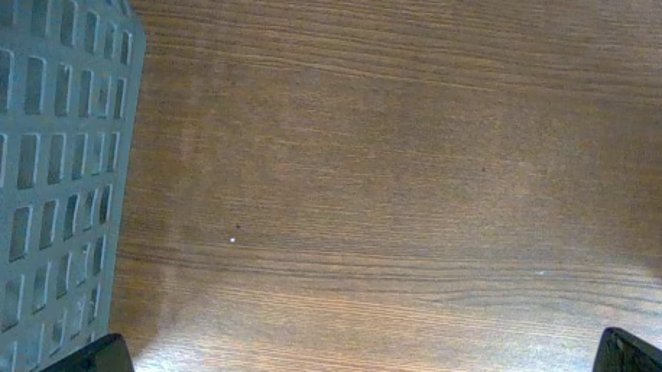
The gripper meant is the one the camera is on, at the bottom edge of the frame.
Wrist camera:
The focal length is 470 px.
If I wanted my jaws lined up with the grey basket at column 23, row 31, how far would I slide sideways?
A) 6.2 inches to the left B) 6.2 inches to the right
A
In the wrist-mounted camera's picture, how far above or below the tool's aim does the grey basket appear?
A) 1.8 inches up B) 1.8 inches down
A
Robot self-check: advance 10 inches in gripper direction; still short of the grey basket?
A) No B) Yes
A
